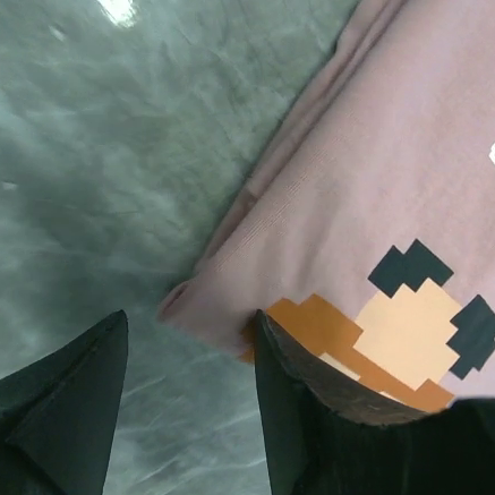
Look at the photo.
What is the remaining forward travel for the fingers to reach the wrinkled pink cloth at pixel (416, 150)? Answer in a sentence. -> The wrinkled pink cloth lies ahead of the gripper tips, along the gripper axis, by 3.8cm.
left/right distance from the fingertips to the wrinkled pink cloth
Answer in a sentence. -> The off-center distance of the wrinkled pink cloth from the gripper centerline is 7.2cm right.
